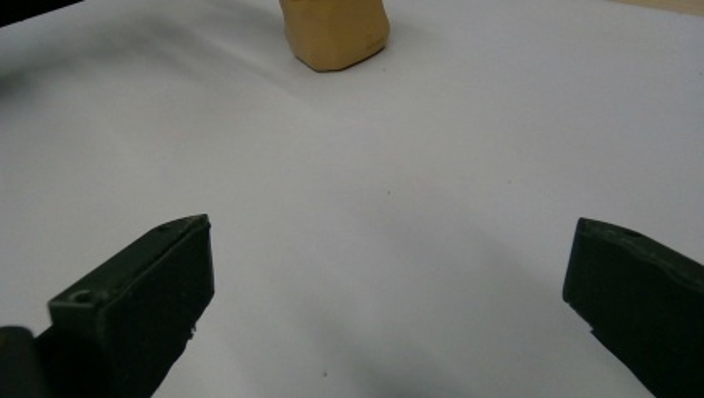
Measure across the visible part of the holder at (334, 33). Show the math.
Actual size ≈ 8.1 cm
Edge pixels: (286, 36), (387, 36)
Size in pixels = 387 - 286 = 101 px
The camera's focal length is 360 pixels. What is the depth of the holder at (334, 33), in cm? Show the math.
Depth = focal length · actual size / size in pixels = 360 · 8.1 / 101 = 28.9 cm
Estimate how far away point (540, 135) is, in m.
0.21
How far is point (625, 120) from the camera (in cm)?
20.8
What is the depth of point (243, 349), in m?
0.15
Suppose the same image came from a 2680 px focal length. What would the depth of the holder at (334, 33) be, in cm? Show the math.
Depth = focal length · actual size / size in pixels = 2680 · 8.1 / 101 = 214.9 cm
